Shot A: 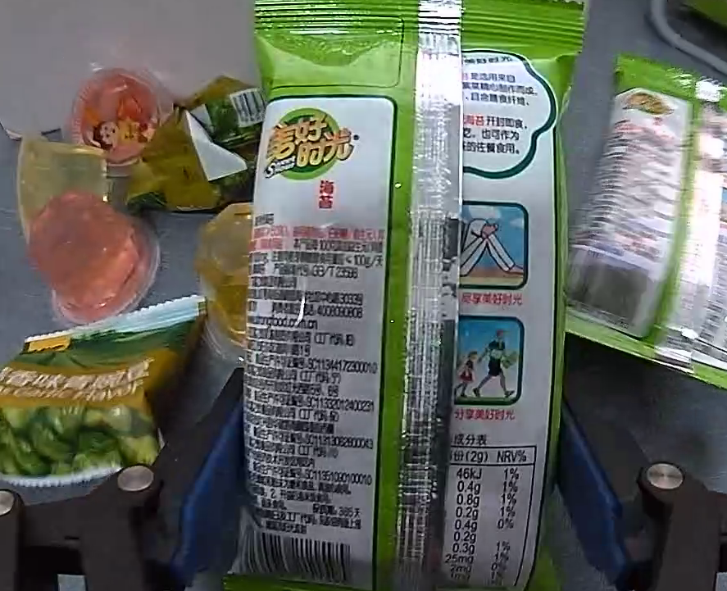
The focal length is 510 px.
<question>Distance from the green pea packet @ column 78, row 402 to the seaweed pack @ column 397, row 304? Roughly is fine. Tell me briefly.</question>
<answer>Approximately 79 mm.</answer>
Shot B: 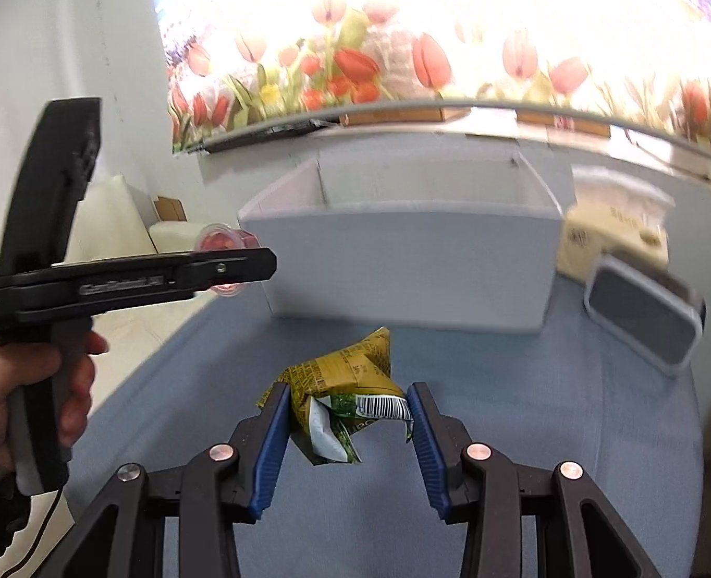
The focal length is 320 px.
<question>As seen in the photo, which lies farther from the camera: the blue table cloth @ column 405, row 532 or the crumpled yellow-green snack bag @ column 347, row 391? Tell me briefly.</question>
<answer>It would be the blue table cloth.</answer>
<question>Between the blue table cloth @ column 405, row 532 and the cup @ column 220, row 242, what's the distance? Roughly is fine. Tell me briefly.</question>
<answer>It's about 217 mm.</answer>
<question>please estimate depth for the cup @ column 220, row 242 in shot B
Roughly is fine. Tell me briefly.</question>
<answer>192 mm or so.</answer>
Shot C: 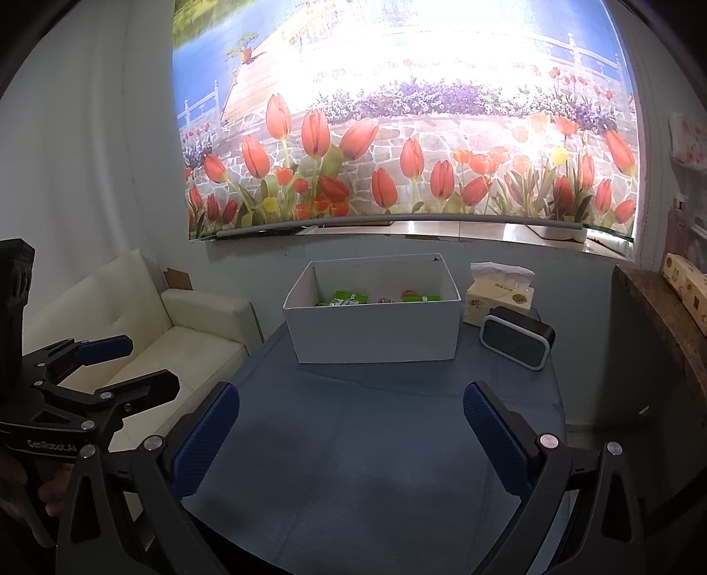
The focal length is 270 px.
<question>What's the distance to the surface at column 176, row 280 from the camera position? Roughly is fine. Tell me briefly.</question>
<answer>Approximately 1210 mm.</answer>
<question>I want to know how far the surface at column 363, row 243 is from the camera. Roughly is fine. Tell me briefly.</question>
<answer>About 735 mm.</answer>
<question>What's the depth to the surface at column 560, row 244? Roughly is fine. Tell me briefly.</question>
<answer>About 534 mm from the camera.</answer>
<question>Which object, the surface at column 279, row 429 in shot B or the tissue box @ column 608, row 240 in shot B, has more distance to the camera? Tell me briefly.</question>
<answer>That would be the tissue box @ column 608, row 240 in shot B.</answer>
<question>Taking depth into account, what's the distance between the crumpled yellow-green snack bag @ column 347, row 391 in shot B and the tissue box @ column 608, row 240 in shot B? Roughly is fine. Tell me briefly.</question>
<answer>About 324 mm.</answer>
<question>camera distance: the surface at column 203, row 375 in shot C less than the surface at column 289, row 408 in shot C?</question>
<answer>no</answer>
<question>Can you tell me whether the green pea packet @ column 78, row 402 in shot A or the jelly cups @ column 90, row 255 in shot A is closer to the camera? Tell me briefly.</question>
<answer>It's the green pea packet.</answer>
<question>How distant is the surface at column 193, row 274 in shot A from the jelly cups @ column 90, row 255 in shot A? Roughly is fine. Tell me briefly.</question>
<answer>My estimate is 35 mm.</answer>
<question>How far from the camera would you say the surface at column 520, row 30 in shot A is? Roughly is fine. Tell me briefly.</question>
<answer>Roughly 97 mm from the viewpoint.</answer>
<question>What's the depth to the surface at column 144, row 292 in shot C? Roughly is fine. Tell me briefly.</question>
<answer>The camera is 1061 mm from the surface at column 144, row 292 in shot C.</answer>
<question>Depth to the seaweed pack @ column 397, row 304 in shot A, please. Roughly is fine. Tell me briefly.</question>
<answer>It's about 93 mm away.</answer>
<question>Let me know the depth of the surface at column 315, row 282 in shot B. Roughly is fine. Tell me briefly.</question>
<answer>307 mm.</answer>
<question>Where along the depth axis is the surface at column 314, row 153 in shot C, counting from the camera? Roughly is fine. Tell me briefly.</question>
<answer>It's 615 mm away.</answer>
